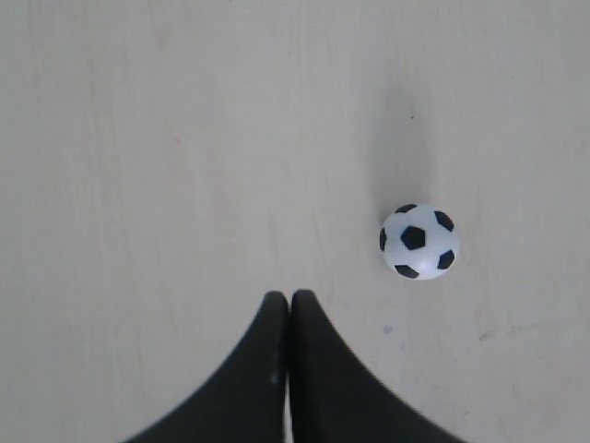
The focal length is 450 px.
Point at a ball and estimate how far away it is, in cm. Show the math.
Pixel: (420, 241)
Edges: (380, 241), (458, 241)
Size in the image = 458 − 380 = 78 px
True size ≈ 3.4 cm
Distance = focal length × true size ÷ size in the image = 450 × 3.4 ÷ 78 = 19.6 cm
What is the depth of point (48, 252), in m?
0.21
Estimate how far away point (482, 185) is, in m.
0.24
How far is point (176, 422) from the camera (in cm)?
6.3
